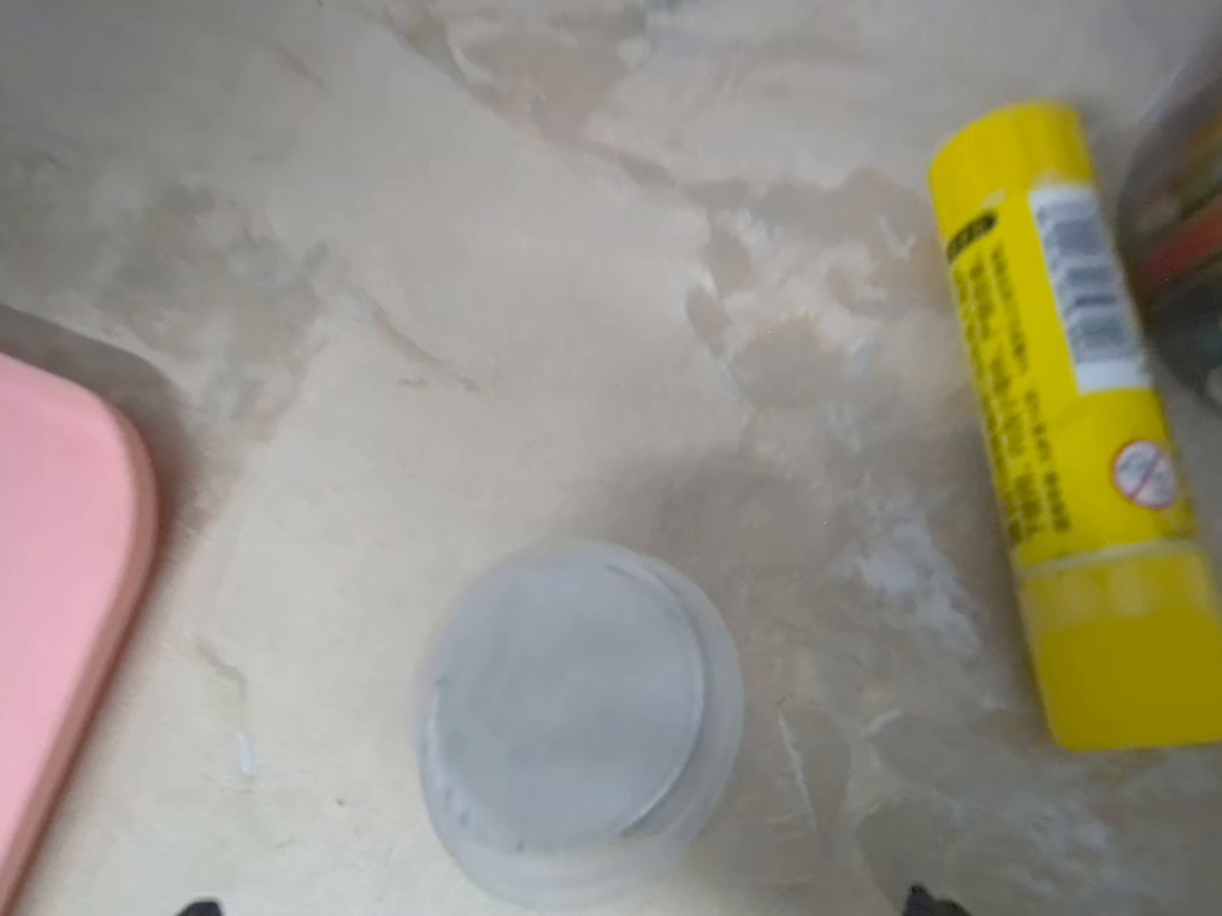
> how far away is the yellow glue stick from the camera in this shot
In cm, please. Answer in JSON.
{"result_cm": 11.8}
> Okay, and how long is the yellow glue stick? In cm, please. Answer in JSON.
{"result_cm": 9.8}
